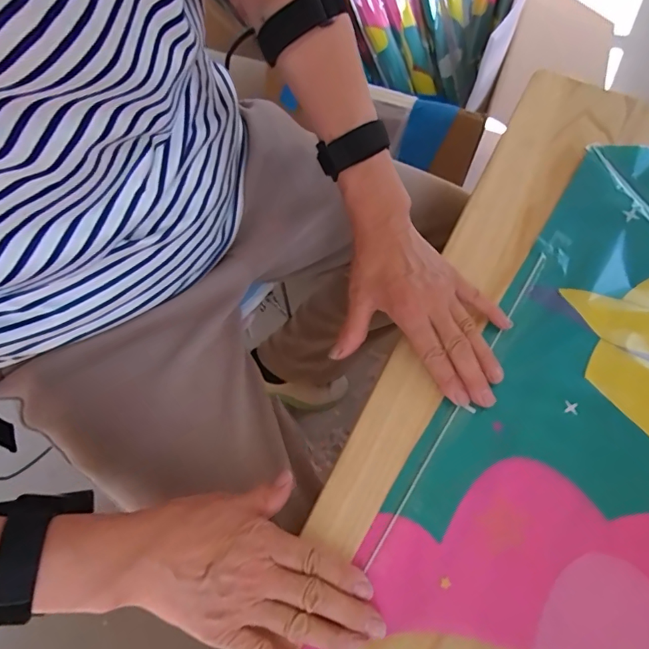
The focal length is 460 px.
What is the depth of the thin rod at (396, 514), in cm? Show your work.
Endpoints: (545, 253), (366, 571)
Actual size ≈ 31.6 cm
Apparent size = √((545 - 366)² + (571 - 253)²) = 365 px
Depth = focal length × actual size / apparent size = 460 × 31.6 / 365 = 39.8 cm
